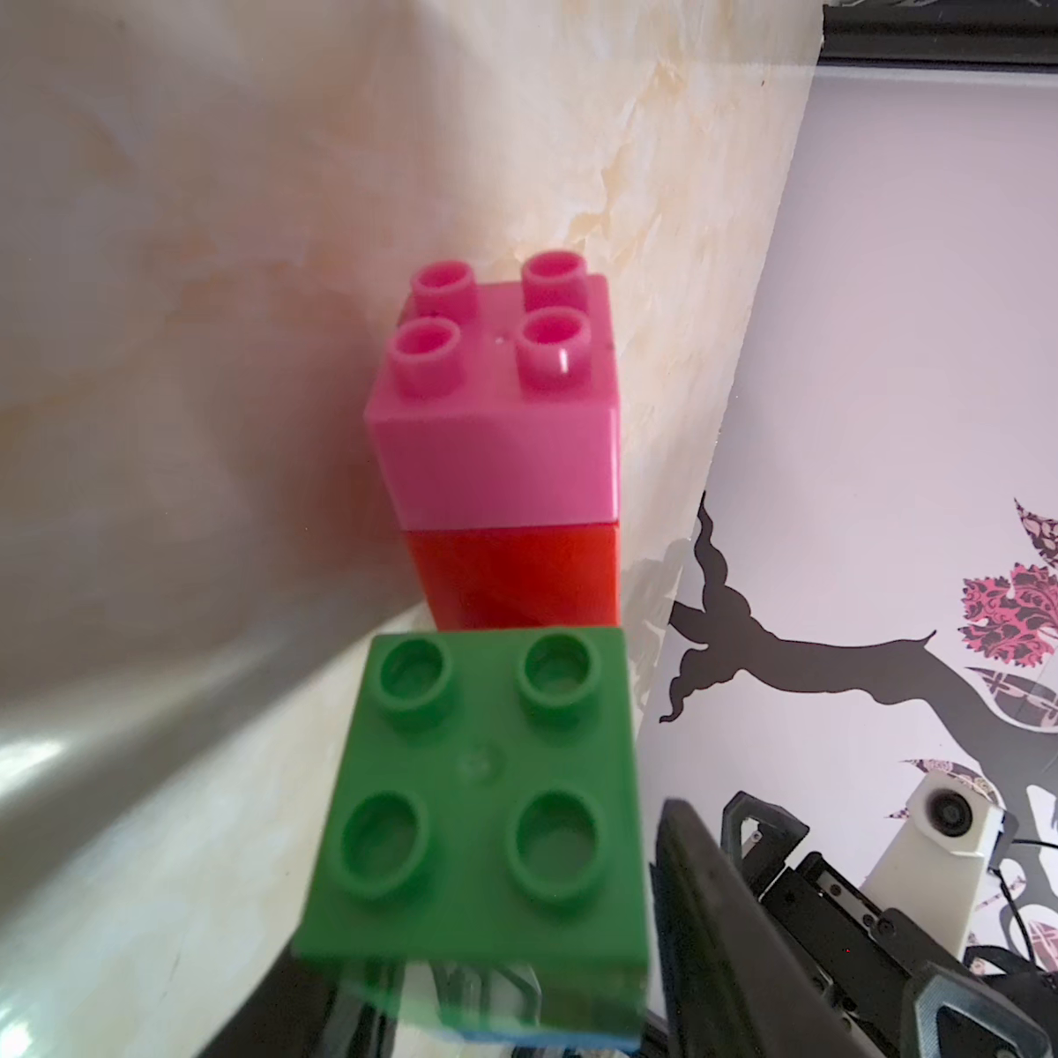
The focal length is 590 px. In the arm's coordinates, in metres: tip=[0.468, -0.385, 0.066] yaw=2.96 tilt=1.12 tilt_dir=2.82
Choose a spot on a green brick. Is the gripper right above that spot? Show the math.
Green brick: pixel (481, 843)
Spot straight below the gripper: (312, 729)
Error right in the picture ≈ -0.018 m (measured parallel to the ground, though from here the point appears right of the landing spot)
Error up in the picture ≈ 0.032 m (measured parallel to the ground, though from here the point appears below the landing spot)
Picture right, in the arm's axes = (cos(yaw), sin(yaw)) = (cos(2.96), sin(2.96)) = (-0.984, 0.181)
Picture up, in the arm's axes = (-sin(yaw), cos(yaw)) = (-0.181, -0.984)
Move = error right × picture right + error up × picture up = -0.018 × (-0.984, 0.181) + 0.032 × (-0.181, -0.984) = (0.012, -0.035) m
New position = tip + move = (0.468, -0.385) + (0.012, -0.035) = (0.480, -0.420) m
Distance to move = √(0.012² + (-0.035)²) = 0.037 m
Lined up (within 0.02 m)? 0.037 ≥ 0.02, so no
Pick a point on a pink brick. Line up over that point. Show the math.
Pink brick: pixel (494, 406)
Spot straight below the gripper: (312, 729)
Error right in the picture ≈ 0.014 m
Error up in the picture ≈ 0.063 m
Picture right, in the arm's axes = (cos(yaw), sin(yaw)) = (cos(2.96), sin(2.96)) = (-0.984, 0.181)
Picture up, in the arm's axes = (-sin(yaw), cos(yaw)) = (-0.181, -0.984)
Move = error right × picture right + error up × picture up = 0.014 × (-0.984, 0.181) + 0.063 × (-0.181, -0.984) = (-0.025, -0.059) m
New position = tip + move = (0.468, -0.385) + (-0.025, -0.059) = (0.443, -0.444) m
Distance to move = √((-0.025)² + (-0.059)²) = 0.064 m
Already lined up (within 0.02 m)? 0.064 ≥ 0.02, so no
